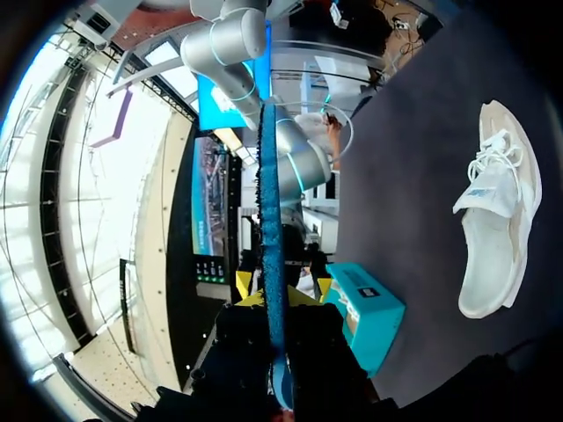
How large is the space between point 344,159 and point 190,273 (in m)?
6.405

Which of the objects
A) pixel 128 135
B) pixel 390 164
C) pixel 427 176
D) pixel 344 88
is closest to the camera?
pixel 427 176

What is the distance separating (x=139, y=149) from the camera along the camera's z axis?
368.0 cm

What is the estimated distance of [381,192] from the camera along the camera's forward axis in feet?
1.770

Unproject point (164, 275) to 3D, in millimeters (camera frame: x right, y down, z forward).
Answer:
(-3415, 1798, 4578)

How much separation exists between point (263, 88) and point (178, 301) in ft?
20.800

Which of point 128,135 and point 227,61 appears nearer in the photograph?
point 227,61

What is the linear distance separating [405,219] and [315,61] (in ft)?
8.141

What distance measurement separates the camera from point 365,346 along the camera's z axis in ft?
1.177

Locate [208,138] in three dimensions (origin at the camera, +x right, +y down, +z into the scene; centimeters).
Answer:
(-260.5, -283.0, 609.8)

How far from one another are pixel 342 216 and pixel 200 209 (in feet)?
20.265

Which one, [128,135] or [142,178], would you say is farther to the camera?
[142,178]

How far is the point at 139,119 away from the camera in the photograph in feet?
10.663

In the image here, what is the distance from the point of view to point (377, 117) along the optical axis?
0.506 meters

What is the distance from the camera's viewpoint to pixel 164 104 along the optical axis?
396.6 centimetres

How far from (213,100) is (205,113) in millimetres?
142

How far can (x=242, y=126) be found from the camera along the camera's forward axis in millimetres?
1484

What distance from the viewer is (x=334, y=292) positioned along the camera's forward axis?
721 millimetres

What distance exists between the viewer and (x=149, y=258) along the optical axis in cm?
435.1

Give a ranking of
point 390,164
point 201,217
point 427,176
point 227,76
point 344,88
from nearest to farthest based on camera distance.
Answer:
point 427,176 → point 227,76 → point 390,164 → point 344,88 → point 201,217

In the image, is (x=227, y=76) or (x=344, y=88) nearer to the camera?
(x=227, y=76)

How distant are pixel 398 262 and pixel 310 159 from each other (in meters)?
0.362

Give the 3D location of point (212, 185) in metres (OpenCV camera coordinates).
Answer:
(-2.392, -1.075, 6.274)
